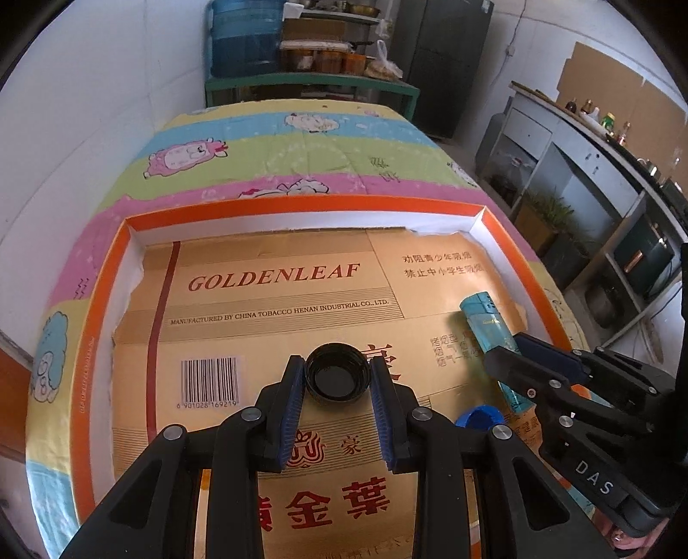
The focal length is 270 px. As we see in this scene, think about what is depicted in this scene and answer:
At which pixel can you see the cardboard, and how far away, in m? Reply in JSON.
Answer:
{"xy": [275, 275], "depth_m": 0.167}

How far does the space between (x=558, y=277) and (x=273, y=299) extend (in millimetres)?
1307

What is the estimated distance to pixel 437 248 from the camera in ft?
0.674

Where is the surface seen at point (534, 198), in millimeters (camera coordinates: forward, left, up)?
(1004, -985, 487)

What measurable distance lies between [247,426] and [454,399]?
114mm

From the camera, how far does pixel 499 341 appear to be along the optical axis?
0.139 metres

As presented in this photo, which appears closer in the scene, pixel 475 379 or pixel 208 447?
pixel 208 447

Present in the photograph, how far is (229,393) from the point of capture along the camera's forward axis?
0.117 metres

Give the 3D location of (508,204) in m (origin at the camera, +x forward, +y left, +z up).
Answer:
(1.171, -0.918, 0.491)

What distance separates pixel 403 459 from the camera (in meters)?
0.061

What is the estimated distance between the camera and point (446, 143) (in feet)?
6.110

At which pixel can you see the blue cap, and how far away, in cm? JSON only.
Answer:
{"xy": [479, 416], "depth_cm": 11.9}

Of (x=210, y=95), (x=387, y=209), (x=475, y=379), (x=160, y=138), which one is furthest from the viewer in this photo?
(x=210, y=95)

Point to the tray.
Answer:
(102, 310)

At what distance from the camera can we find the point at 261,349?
0.133 meters

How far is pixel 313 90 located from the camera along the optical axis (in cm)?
134.2

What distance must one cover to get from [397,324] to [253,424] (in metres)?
0.107

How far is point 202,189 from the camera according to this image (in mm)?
222

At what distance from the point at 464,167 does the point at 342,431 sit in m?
1.996

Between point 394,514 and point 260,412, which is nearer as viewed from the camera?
point 260,412
